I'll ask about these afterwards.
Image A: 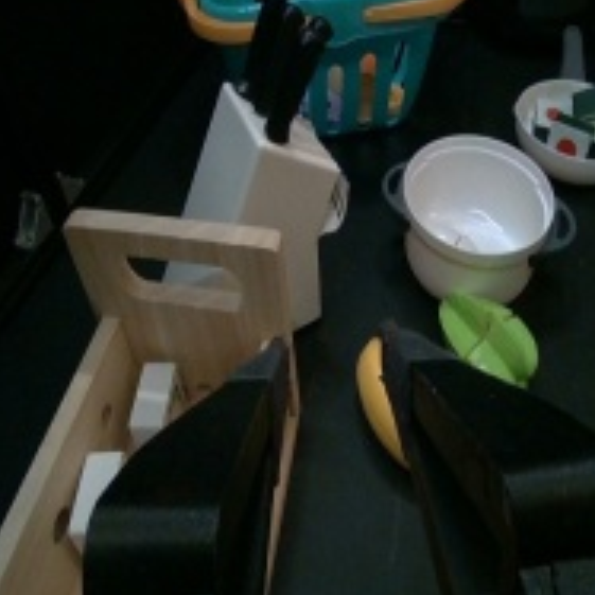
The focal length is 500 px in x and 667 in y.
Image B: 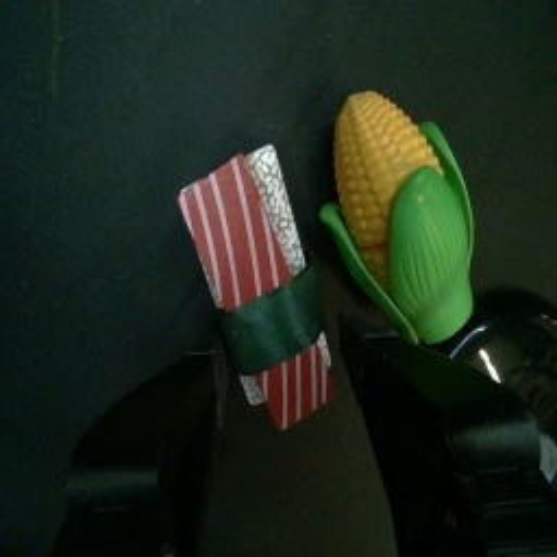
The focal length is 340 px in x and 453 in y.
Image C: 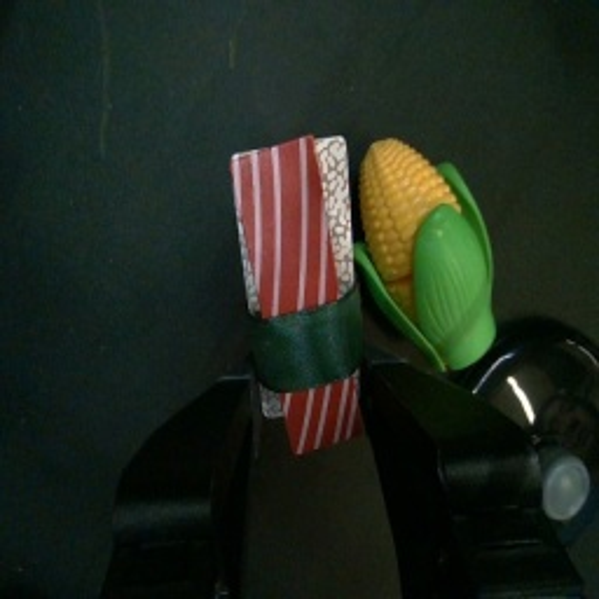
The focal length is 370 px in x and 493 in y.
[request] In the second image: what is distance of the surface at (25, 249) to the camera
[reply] About 13.1 centimetres
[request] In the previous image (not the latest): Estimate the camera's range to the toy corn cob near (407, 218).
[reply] About 11.6 centimetres
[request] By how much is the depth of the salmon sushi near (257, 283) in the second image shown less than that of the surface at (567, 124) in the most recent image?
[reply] 5.8 centimetres
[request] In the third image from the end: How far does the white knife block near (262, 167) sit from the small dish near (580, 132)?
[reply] About 33.4 centimetres
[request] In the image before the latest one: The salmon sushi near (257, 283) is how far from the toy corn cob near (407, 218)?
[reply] About 5.4 centimetres
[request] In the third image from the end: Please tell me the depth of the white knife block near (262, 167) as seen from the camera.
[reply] About 29.3 centimetres
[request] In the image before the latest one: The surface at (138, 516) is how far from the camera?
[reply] About 6.8 centimetres
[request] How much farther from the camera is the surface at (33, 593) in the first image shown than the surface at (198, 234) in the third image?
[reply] 10.4 centimetres
